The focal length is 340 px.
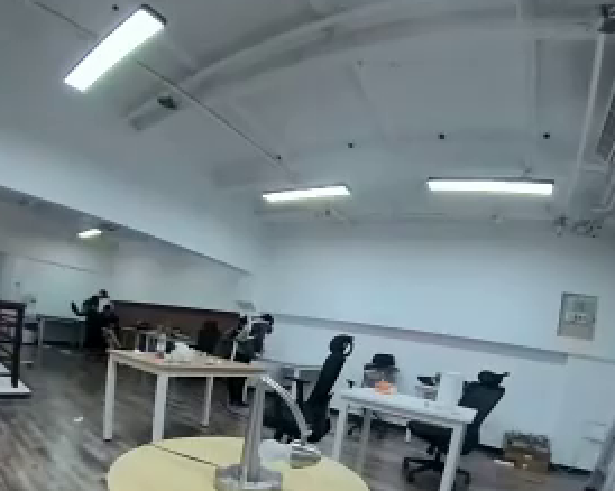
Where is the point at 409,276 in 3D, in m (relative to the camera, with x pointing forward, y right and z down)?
(4.937, 1.508, 0.420)

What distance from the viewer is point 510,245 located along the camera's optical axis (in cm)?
431.0

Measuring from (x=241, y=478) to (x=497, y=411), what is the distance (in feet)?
14.115

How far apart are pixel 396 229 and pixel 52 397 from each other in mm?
5187

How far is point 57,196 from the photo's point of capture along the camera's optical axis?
374.6 centimetres

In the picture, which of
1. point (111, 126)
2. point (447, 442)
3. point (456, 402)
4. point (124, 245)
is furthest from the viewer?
point (124, 245)

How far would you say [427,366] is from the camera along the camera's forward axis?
4.357 m

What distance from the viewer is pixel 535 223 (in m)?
4.228

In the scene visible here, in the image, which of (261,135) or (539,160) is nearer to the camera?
(539,160)

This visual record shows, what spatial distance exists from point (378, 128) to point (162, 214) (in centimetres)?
311.6

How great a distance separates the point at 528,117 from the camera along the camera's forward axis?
3.057 meters

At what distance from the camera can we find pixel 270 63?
340.4cm

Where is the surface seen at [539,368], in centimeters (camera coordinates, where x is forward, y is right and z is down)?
(354.1, 298.0, 139.4)

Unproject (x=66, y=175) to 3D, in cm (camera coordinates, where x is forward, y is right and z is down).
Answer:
(385.2, -284.7, -99.4)

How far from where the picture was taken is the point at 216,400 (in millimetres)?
4547

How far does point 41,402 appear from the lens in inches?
114.78

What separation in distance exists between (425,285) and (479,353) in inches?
48.88

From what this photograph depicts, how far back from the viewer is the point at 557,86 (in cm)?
260.8

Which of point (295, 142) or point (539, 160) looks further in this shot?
point (295, 142)

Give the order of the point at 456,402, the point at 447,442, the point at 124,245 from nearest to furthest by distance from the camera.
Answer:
the point at 456,402, the point at 447,442, the point at 124,245

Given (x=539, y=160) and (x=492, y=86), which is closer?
(x=492, y=86)

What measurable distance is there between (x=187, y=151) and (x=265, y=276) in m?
2.546

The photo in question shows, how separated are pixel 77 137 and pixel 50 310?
3399 mm
